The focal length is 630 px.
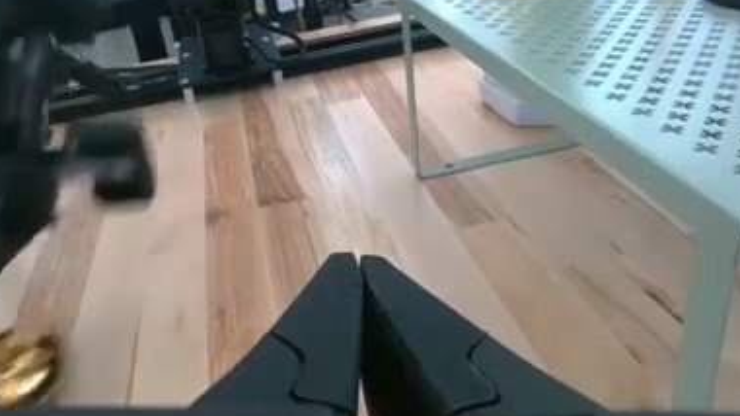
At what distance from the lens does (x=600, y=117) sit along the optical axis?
234 mm

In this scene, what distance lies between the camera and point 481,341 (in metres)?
0.075

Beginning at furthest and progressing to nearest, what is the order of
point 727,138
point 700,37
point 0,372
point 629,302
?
point 629,302, point 0,372, point 700,37, point 727,138

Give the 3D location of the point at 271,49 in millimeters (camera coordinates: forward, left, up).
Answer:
(758, 120, 193)

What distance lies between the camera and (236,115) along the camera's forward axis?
66.7 centimetres

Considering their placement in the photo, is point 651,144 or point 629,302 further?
point 629,302

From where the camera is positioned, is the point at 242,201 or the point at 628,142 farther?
the point at 242,201

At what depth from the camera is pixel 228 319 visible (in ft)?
1.285

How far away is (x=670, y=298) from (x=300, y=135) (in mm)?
349

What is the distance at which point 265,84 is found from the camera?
732mm

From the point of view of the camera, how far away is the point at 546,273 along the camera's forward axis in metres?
0.404

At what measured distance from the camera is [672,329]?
358 millimetres

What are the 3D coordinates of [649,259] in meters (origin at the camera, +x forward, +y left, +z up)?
(0.407, -0.167, -0.030)

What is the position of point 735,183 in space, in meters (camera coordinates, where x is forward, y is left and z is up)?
(0.189, -0.101, 0.007)

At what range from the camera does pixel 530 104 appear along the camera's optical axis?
27.9 centimetres

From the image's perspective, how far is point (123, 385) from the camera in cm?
35.0

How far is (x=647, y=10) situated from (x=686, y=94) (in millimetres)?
117

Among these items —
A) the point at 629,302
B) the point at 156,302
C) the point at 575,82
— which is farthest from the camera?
the point at 156,302

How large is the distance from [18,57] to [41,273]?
0.181 m

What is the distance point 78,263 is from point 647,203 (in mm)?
406

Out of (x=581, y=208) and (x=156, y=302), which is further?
(x=581, y=208)

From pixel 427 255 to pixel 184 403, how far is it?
18.0cm

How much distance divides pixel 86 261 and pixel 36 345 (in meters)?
0.110
